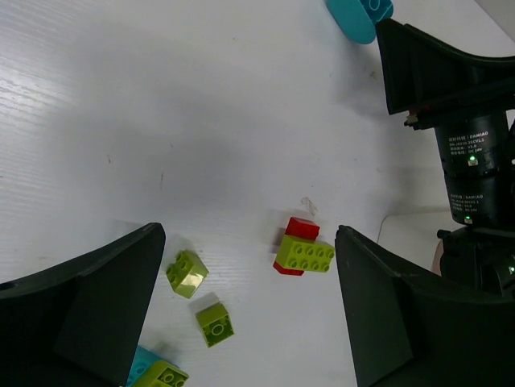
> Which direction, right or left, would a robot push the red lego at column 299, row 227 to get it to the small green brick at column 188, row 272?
left
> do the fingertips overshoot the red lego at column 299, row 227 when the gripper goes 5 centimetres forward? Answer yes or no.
no
